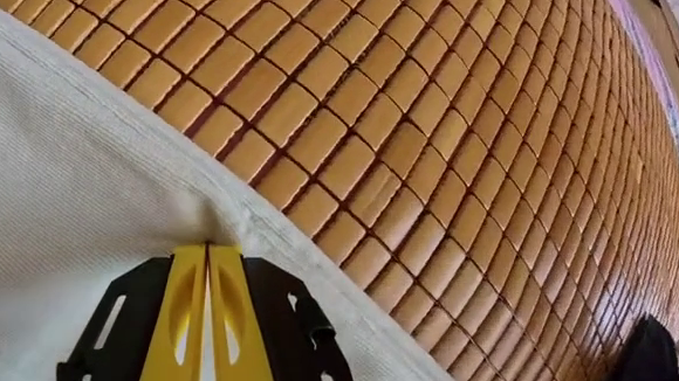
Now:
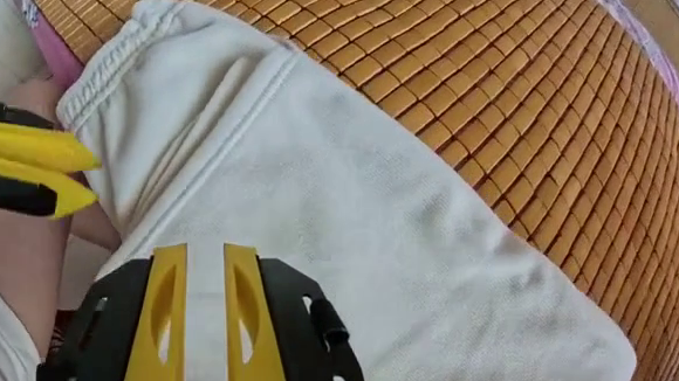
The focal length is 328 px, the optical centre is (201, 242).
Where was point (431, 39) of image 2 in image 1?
out of view
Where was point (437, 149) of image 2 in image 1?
[188, 128]
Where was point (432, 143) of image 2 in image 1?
[179, 120]
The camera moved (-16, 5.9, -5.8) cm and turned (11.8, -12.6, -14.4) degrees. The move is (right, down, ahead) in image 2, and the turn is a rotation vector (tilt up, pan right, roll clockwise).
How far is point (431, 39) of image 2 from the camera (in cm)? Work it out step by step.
Same point in image 1: out of view, so can't triangulate
Depth by eye ≈ 25.1 cm
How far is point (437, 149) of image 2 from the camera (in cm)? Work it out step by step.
Same point in image 1: (188, 128)
Lens distortion: too large to triangulate
Depth by eye ≈ 23.3 cm
